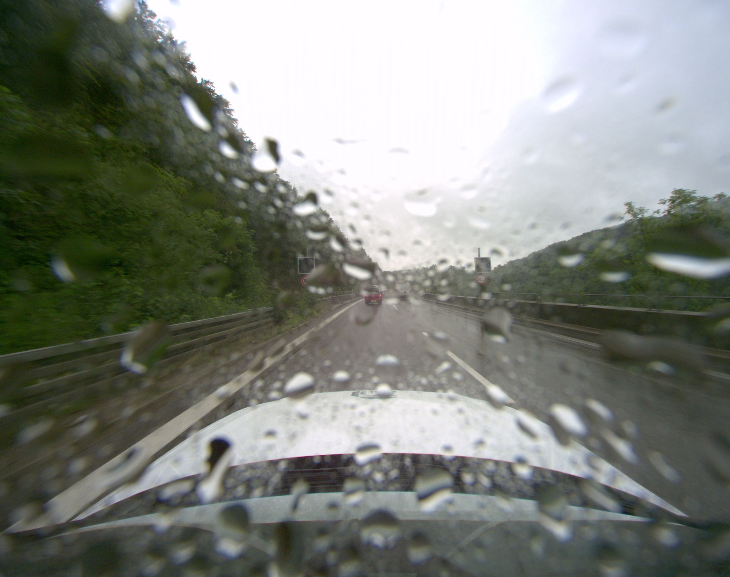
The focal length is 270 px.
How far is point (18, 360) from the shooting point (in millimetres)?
4016

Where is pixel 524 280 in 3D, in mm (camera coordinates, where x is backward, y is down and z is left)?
(-18108, -436, -10248)

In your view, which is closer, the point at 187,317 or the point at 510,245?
the point at 187,317

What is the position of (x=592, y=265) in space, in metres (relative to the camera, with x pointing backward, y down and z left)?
(-17.17, -1.30, -14.01)

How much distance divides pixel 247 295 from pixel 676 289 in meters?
20.5

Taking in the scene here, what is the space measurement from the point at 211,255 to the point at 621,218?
20.5m

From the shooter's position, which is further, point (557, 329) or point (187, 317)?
point (557, 329)

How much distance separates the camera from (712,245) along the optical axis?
12.9 meters

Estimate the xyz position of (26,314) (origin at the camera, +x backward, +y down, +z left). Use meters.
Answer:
(-4.30, 0.43, 5.41)

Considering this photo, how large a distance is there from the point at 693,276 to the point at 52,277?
24800 mm

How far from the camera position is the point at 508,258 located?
1854 cm

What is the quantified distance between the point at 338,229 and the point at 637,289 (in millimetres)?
18200

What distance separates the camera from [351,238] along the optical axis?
18120 mm

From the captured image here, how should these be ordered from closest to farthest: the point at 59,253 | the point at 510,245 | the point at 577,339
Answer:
the point at 59,253 → the point at 577,339 → the point at 510,245

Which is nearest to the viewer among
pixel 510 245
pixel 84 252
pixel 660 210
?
pixel 84 252

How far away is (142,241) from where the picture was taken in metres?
7.90

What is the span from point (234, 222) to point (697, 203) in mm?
21344

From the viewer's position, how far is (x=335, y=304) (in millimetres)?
18175

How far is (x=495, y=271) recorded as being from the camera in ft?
62.1

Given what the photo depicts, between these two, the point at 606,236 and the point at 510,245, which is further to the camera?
the point at 510,245

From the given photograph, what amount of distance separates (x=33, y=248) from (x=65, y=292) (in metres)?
1.41

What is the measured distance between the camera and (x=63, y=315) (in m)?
5.41

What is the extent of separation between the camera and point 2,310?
15.2 ft
